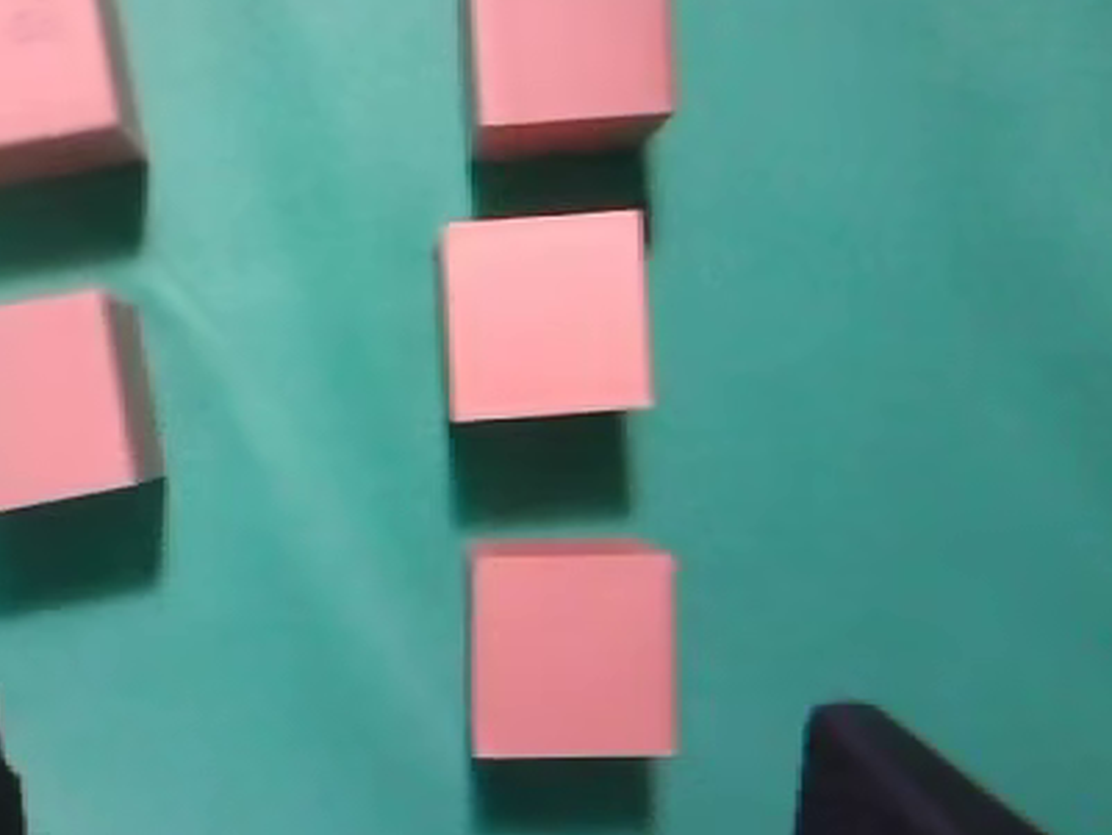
Given that the block at (544, 292) won't move, must the square-set pink cube at (31, 389) go left or right to reach it? -> Right
Is the block at (544, 292) broader than 7 cm? Write 1 for yes and 0 for no. -> 0
